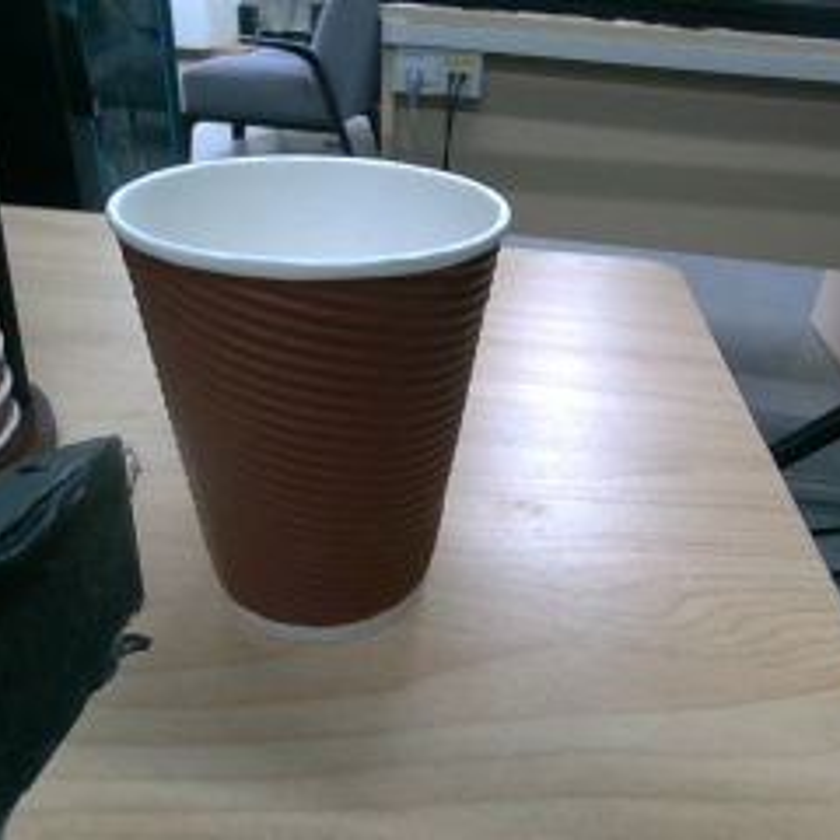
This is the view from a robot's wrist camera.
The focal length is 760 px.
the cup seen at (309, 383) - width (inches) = 2.8
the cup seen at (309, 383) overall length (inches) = 4.7
